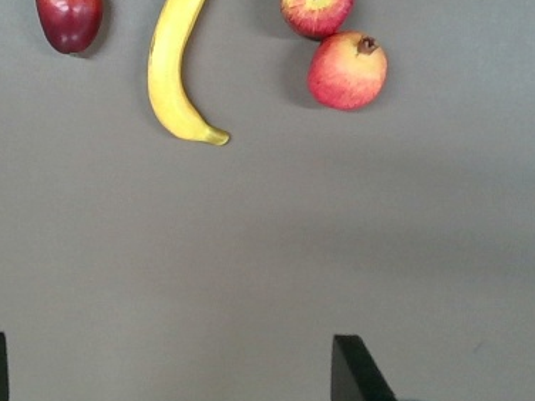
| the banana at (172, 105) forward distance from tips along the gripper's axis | 42.9 cm |
